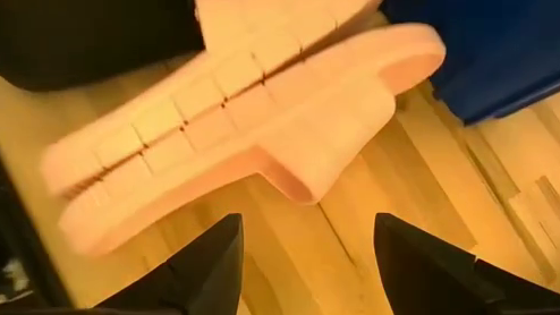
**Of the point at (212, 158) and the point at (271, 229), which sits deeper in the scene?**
the point at (271, 229)

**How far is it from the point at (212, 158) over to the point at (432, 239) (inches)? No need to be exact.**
5 in

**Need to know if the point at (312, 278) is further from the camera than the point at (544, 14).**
yes

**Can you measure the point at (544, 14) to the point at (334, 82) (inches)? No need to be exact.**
5 in

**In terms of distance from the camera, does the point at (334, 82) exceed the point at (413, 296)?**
yes

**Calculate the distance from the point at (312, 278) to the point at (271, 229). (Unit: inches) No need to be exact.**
2 in

